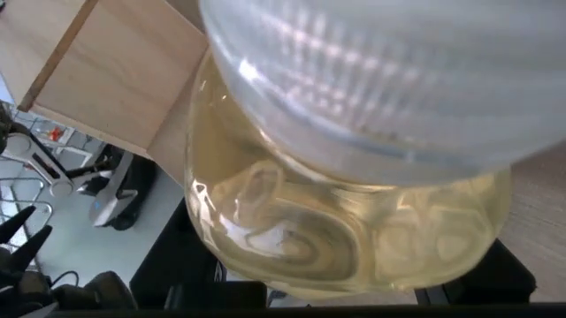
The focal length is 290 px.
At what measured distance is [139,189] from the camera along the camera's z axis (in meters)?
1.77

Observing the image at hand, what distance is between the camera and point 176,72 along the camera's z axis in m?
0.70

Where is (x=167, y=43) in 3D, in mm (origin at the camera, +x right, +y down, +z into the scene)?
(-265, -264, 660)

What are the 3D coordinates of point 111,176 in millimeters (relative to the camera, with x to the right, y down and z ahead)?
(-1035, 109, 1740)

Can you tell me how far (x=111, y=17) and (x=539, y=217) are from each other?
0.75m

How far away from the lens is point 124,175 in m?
1.69

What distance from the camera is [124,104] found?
0.65 metres

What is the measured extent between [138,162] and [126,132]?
1176mm

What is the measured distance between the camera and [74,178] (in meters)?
1.70

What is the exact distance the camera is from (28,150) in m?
1.45

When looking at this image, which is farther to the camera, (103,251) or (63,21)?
(103,251)

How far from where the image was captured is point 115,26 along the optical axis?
58.3 cm

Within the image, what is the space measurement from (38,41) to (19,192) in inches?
122.16

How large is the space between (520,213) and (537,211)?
0.046 ft

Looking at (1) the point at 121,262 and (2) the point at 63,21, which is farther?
(1) the point at 121,262

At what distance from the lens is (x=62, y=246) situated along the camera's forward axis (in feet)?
7.21

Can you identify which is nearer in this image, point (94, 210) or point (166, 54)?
point (166, 54)

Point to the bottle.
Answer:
(355, 177)
